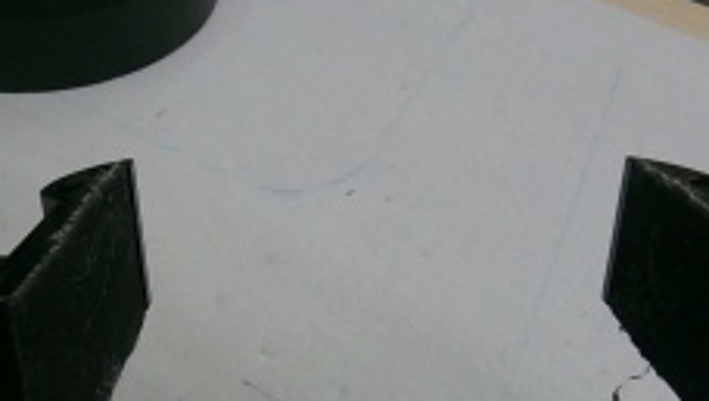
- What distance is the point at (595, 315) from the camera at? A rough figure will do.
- 21 centimeters
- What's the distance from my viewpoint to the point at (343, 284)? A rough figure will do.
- 20 centimeters
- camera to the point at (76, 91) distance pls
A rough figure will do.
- 25 centimeters
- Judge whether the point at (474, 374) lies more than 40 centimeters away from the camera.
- No
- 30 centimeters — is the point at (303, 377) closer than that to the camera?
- Yes
